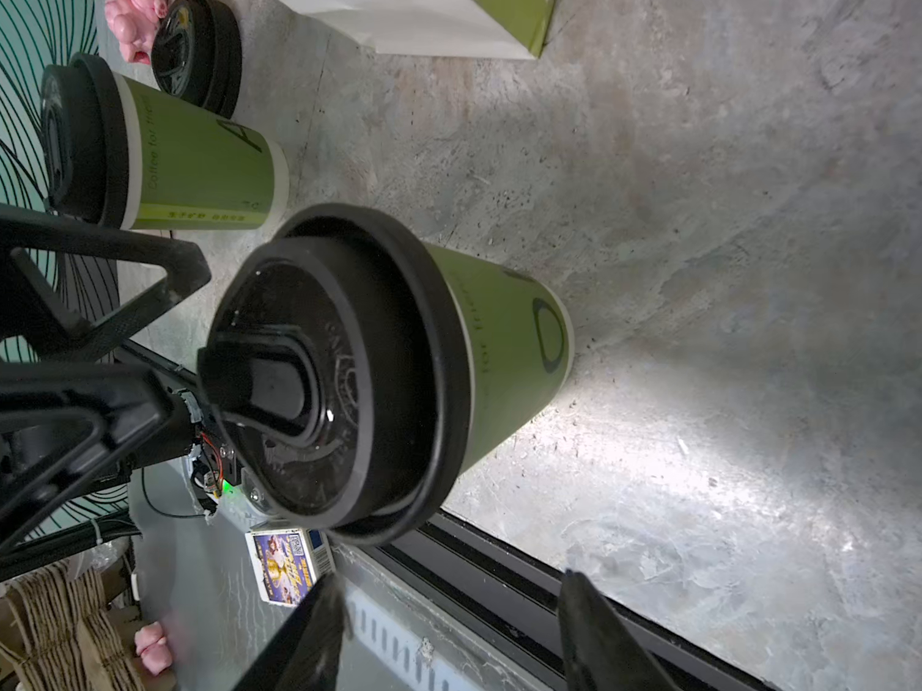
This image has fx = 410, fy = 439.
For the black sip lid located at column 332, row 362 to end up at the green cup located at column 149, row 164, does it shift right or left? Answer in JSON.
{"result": "left"}
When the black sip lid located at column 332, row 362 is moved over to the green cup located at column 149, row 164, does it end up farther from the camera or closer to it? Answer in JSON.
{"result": "farther"}
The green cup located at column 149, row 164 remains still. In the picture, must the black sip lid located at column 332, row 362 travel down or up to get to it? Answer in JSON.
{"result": "up"}
